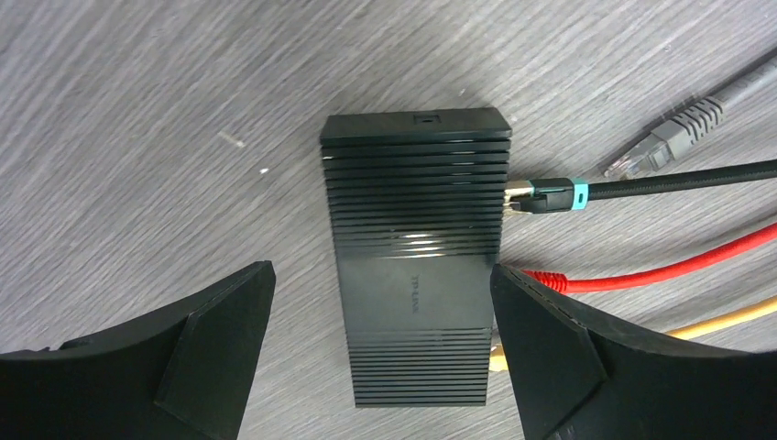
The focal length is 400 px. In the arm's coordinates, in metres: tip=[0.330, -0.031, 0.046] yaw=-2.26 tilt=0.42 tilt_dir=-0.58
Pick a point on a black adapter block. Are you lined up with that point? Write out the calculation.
Black adapter block: pixel (413, 164)
Going straight down, the gripper lands at: (381, 258)
Error right in the picture ≈ 0.011 m
Error up in the picture ≈ 0.038 m
Picture right, in the arm's axes = (cos(yaw), sin(yaw)) = (cos(-2.26), sin(-2.26)) = (-0.636, -0.772)
Picture up, in the arm's axes = (-sin(yaw), cos(yaw)) = (0.772, -0.636)
Move = error right · picture right + error up · picture up = 0.011 · (-0.636, -0.772) + 0.038 · (0.772, -0.636) = (0.022, -0.033) m
Target = tip + move = (0.330, -0.031) + (0.022, -0.033) = (0.352, -0.064) m
Length of the move = √(0.022² + (-0.033)²) = 0.040 m
Lined up (within 0.02 m)? 0.040 ≥ 0.02, so no
